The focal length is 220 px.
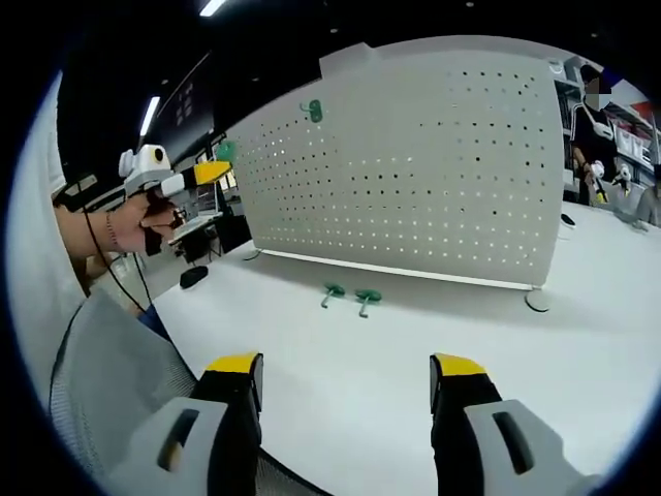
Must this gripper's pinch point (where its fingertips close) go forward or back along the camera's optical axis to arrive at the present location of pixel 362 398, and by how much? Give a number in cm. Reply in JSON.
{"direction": "forward", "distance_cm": 6.6}

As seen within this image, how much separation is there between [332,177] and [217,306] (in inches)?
13.67

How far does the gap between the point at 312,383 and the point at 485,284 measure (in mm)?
311

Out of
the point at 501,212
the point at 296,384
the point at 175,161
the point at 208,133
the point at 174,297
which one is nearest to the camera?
the point at 296,384

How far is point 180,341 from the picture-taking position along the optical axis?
29.8 centimetres

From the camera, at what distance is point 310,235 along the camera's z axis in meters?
0.48

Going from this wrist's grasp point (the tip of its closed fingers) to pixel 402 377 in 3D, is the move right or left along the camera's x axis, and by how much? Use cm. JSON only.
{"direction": "right", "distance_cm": 5.5}

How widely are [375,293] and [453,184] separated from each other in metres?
0.21

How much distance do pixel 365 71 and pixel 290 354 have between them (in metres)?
0.44

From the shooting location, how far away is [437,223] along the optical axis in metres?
0.32

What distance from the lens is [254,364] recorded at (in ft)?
0.29

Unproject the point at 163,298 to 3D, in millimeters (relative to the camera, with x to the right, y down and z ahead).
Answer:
(-507, 125, 456)

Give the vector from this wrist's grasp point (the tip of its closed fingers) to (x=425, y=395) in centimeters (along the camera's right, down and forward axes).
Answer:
(7.4, 9.1, 5.3)

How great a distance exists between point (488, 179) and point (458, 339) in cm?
22.3

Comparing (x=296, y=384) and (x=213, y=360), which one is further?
(x=213, y=360)

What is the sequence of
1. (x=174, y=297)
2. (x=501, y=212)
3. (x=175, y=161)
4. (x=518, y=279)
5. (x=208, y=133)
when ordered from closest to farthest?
1. (x=501, y=212)
2. (x=518, y=279)
3. (x=174, y=297)
4. (x=208, y=133)
5. (x=175, y=161)

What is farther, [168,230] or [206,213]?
[206,213]

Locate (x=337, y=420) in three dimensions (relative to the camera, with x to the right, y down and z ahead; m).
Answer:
(-0.006, 0.167, 0.174)

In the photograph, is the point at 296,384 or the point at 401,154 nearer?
the point at 296,384

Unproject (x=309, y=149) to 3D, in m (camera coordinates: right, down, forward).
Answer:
(-0.063, -0.199, 0.379)

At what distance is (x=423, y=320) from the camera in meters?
0.28

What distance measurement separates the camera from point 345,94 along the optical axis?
291 millimetres

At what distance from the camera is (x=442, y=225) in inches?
12.49

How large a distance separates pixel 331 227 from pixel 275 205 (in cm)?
16.4

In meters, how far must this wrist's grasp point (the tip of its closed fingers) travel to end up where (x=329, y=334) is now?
0.18

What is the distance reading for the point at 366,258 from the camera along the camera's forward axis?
0.43 meters

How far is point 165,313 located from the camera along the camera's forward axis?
1.265ft
